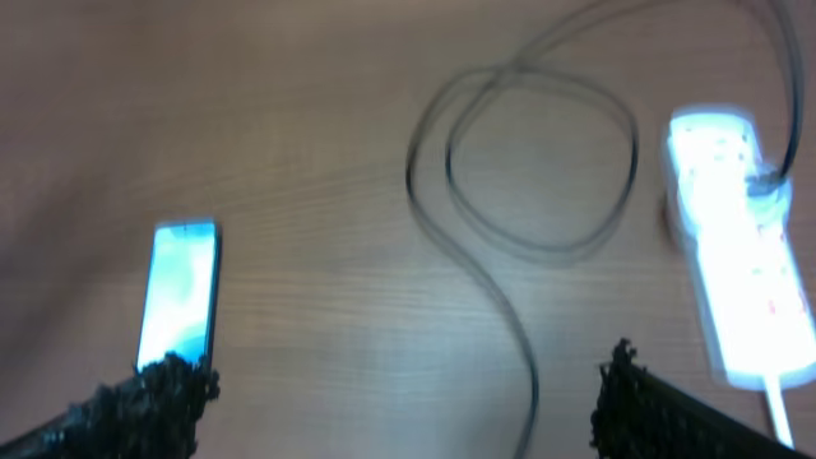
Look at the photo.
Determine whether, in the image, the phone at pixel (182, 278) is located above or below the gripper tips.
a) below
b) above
b
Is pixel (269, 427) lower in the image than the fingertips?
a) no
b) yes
b
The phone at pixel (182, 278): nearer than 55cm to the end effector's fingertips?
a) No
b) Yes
b
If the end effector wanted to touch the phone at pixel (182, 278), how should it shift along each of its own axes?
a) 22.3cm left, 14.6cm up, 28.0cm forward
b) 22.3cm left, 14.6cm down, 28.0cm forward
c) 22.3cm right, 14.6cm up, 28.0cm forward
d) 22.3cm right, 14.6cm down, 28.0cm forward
b
